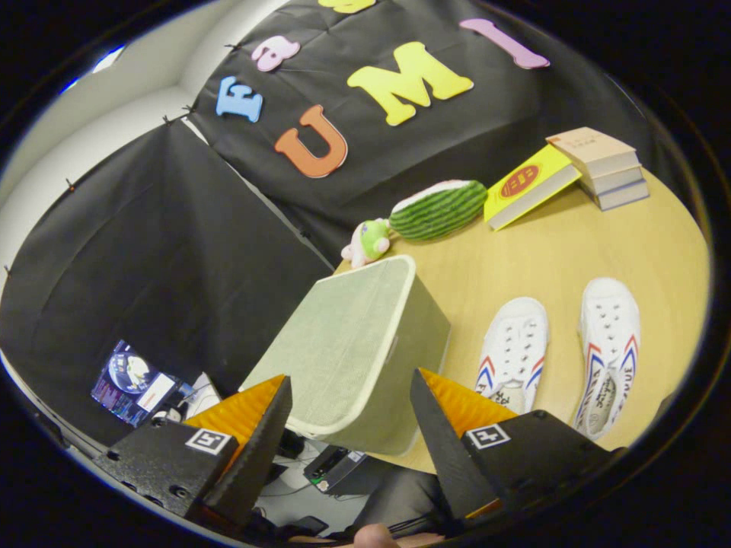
Which of the two, the watermelon-striped cushion @ <439, 208> or pixel <279, 278>, is further from the camera? pixel <279, 278>
Camera-wise, pixel <272, 289> or the small plush toy @ <368, 240>, which is closer? the small plush toy @ <368, 240>
How much distance separates the camera from the desk @ <540, 259> in cm? Round it. 37cm
Which sits closer to the camera, pixel <551, 259> or pixel <244, 256>, in this frame? pixel <551, 259>
How far does the camera sit from pixel <420, 227> in cm? Round it. 64cm
Work out how far pixel <384, 147> is from the camera's viewpoint. [cm] Round it. 72cm
What depth would a depth sensor at the camera report for pixel <145, 252> in cm? Round it. 76cm
